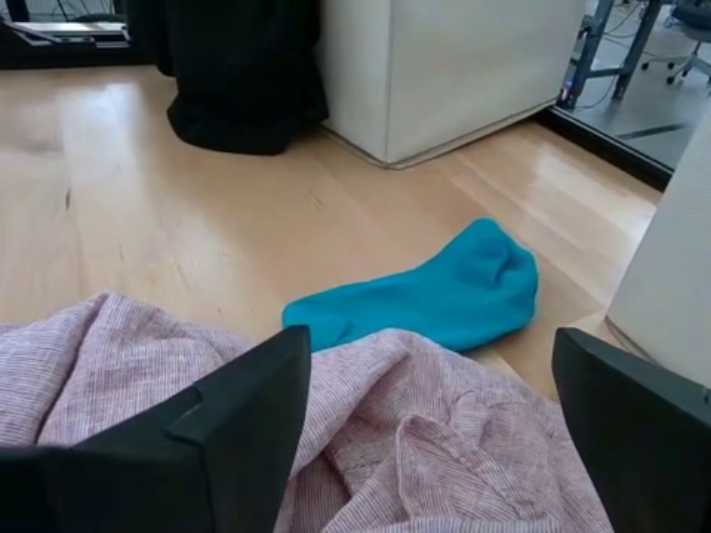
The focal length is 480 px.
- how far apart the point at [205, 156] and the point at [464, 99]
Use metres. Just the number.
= 0.246
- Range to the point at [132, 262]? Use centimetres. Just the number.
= 32.1
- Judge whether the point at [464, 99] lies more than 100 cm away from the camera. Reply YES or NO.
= NO.
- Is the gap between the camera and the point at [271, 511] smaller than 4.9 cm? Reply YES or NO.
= NO.
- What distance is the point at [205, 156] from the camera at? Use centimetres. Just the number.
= 43.9
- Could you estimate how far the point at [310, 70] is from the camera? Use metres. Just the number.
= 0.443
